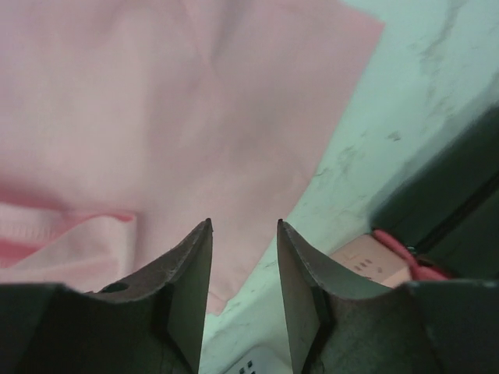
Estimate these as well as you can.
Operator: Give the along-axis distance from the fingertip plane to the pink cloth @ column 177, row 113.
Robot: 9.5cm
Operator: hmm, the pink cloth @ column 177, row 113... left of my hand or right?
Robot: left
